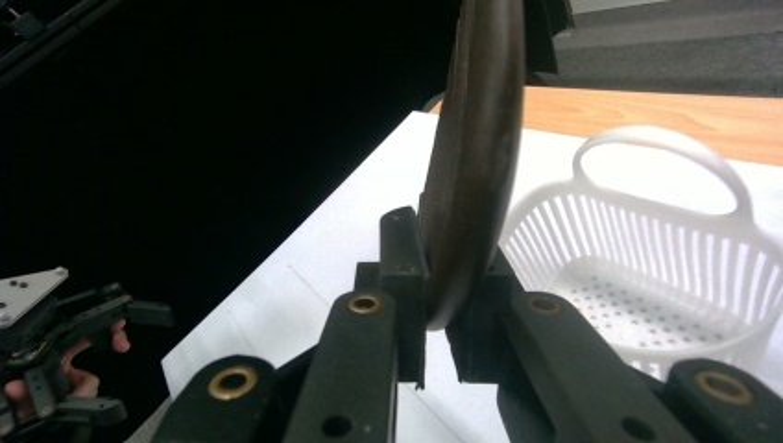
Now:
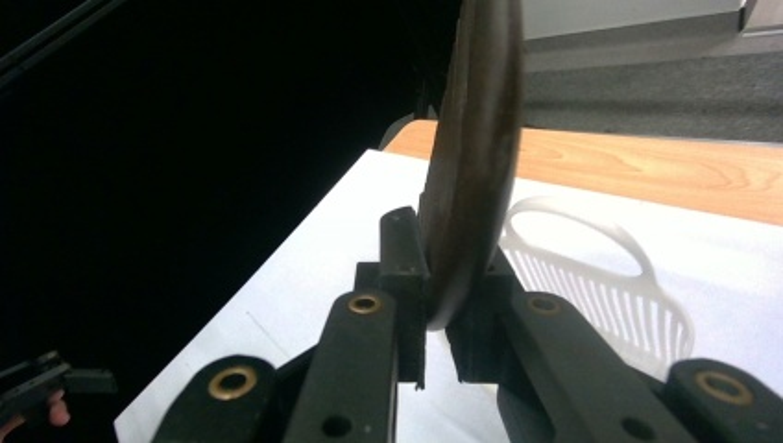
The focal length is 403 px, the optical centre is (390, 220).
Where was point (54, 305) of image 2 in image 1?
[105, 258]
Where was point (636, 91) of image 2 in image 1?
[695, 68]
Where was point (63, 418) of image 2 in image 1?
[124, 345]
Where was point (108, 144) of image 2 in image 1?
[156, 105]
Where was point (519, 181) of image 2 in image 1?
[577, 140]
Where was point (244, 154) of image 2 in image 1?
[285, 120]
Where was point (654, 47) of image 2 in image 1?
[720, 20]
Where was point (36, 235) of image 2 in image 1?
[90, 189]
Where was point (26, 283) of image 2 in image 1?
[81, 235]
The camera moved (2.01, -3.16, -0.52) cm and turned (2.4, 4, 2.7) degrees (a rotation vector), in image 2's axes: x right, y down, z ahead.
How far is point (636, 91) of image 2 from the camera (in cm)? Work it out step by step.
In image 1: (695, 68)
Lens distortion: small
Corrected for the turn = (695, 68) rotated by (-2.4, -4, -2.7) degrees = (642, 81)
Disparity in y = 81 − 91 = -10 px
Pixels from centre = 81 − 220 = -139 px
Depth = (focal length × move down − pixels from centre × move ahead) / disparity = (403 × (-3.16) − (-139) × (-0.52)) / (-10) = (-1273.48 − 72.28) / (-10) = -1345.76 / (-10) = 134.6 cm
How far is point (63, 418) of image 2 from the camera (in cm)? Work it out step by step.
In image 1: (124, 345)
Lens distortion: small
Corrected for the turn = (124, 345) rotated by (-2.4, -4, -2.7) degrees = (84, 385)
Disparity in y = 385 − 418 = -33 px
Pixels from centre = 385 − 220 = 165 px
Depth = (focal length × move down − pixels from centre × move ahead) / disparity = (403 × (-3.16) − 165 × (-0.52)) / (-33) = (-1273.48 − (-85.8)) / (-33) = -1187.68 / (-33) = 36.0 cm
